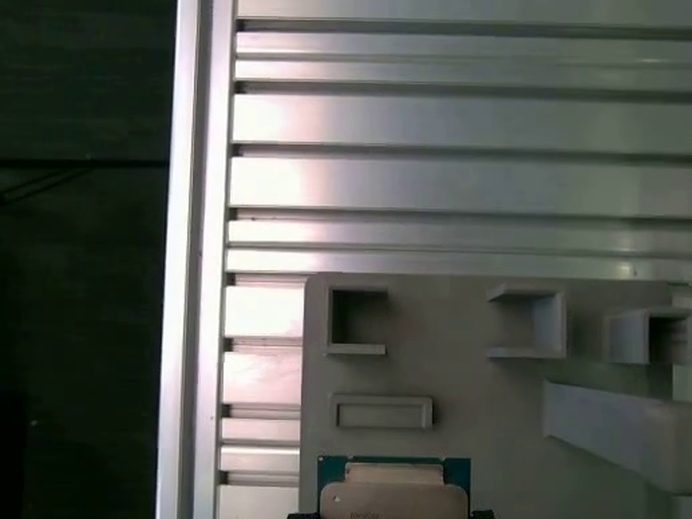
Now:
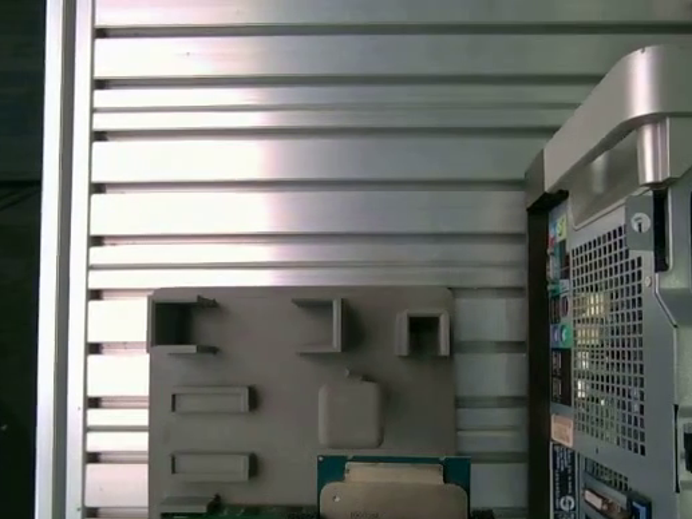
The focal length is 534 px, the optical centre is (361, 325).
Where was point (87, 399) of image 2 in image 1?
[221, 406]
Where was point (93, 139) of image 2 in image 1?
[233, 92]
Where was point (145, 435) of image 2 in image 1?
[294, 452]
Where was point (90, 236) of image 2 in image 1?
[228, 208]
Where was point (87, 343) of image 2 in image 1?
[223, 337]
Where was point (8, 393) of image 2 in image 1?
[39, 387]
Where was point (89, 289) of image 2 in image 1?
[226, 272]
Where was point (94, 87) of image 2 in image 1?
[236, 29]
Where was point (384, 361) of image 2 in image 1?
[590, 370]
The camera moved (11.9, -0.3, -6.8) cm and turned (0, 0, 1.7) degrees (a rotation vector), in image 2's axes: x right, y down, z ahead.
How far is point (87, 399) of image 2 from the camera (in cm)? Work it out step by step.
In image 1: (221, 406)
Lens distortion: small
With the camera's turn undone = (221, 406) rotated by (0, 0, -1.7) degrees = (223, 410)
Parallax in x = 223 - 87 = 136 px
Pixels from centre = 223 - 361 = -138 px
Depth = (focal length * move right - pixels from centre * move ahead) / parallax = (534 * 11.9 - (-138) * (-6.8)) / 136 = (6354.6 - 938.4) / 136 = 5416.2 / 136 = 39.8 cm
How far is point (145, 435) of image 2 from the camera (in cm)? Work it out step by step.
In image 1: (294, 452)
Lens distortion: small
With the camera's turn undone = (294, 452) rotated by (0, 0, -1.7) degrees = (298, 454)
Parallax in x = 298 - 145 = 153 px
Pixels from centre = 298 - 361 = -63 px
Depth = (focal length * move right - pixels from centre * move ahead) / parallax = (534 * 11.9 - (-63) * (-6.8)) / 153 = (6354.6 - 428.4) / 153 = 5926.2 / 153 = 38.7 cm
